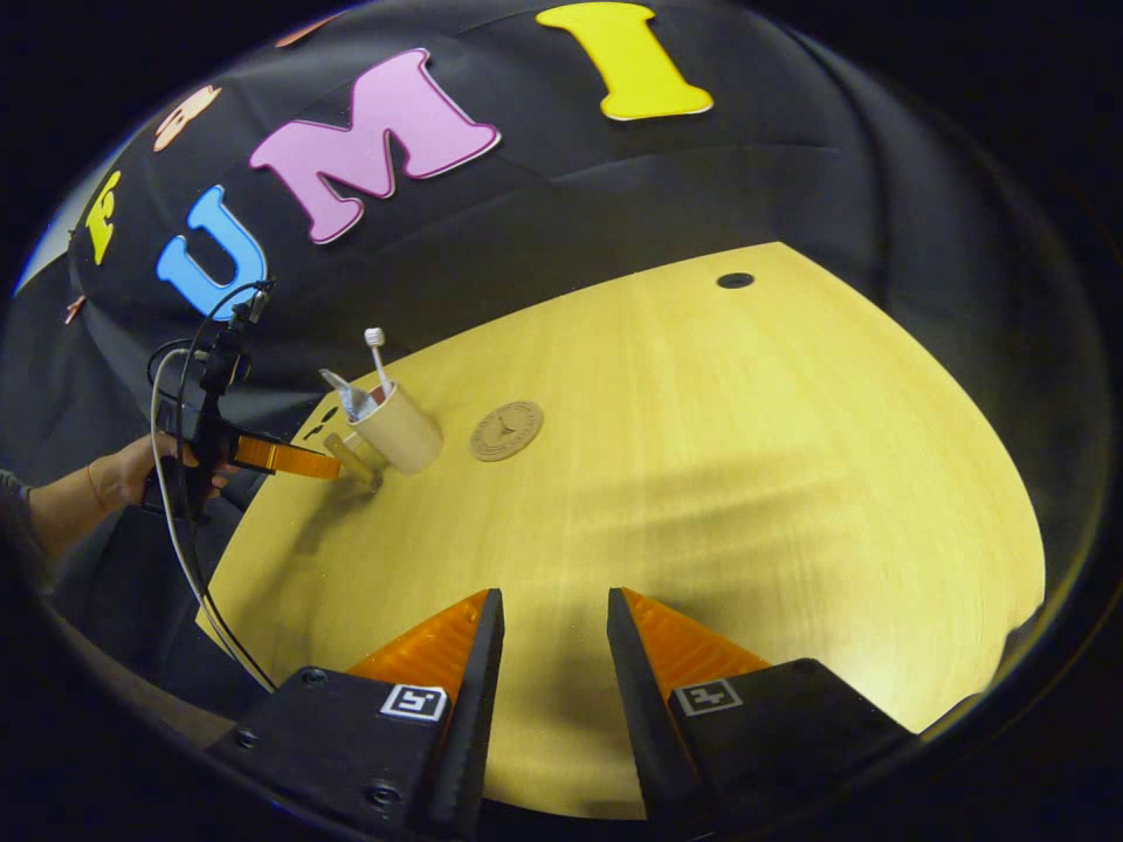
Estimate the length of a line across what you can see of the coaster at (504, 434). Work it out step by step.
Physical size ≈ 9.3 cm
Opposite edges: (471, 452), (541, 410)
Size in the image = √((541 - 471)² + (452 - 410)²) = 82 px
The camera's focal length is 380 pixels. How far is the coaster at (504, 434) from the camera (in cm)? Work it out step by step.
Depth = focal length · physical size / size in the image = 380 · 9.3 / 82 = 43.1 cm
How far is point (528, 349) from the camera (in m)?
0.54
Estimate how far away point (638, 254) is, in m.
0.55
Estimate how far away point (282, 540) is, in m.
0.48
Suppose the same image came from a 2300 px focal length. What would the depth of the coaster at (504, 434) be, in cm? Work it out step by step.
Depth = focal length · physical size / size in the image = 2300 · 9.3 / 82 = 260.9 cm
